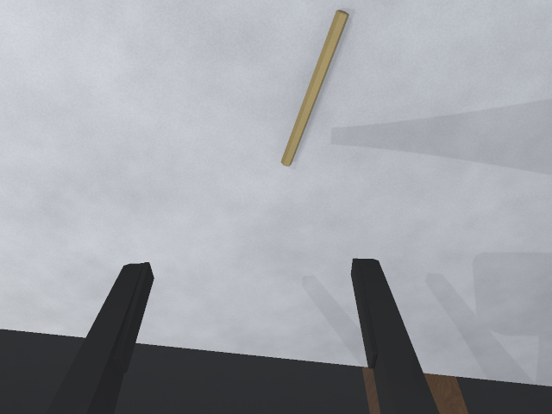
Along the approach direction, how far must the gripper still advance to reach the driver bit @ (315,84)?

About 8.3cm.

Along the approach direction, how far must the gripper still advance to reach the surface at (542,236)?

About 8.7cm.

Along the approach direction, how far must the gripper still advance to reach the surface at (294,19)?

About 8.7cm.

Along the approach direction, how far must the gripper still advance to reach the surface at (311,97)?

About 8.3cm.

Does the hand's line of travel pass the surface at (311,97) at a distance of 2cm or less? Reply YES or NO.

NO

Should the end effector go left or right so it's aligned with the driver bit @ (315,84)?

Right for the driver bit @ (315,84).

